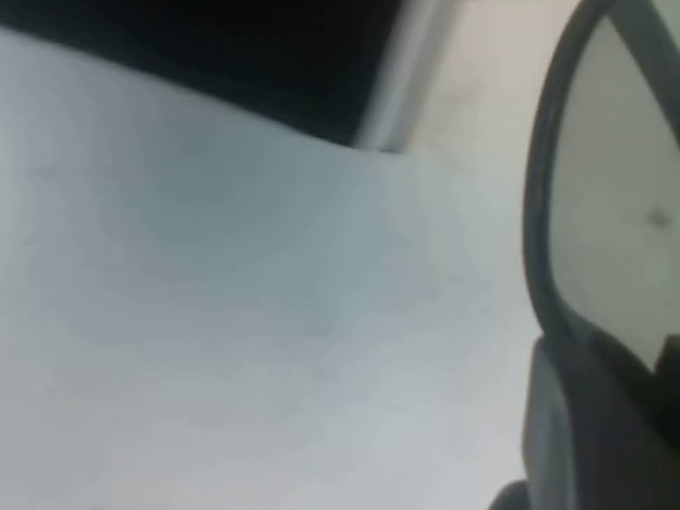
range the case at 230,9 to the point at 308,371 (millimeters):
102
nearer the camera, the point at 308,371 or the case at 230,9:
case at 230,9
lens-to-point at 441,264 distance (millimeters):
224
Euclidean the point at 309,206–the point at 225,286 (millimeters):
35
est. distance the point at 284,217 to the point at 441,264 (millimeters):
46
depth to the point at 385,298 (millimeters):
230
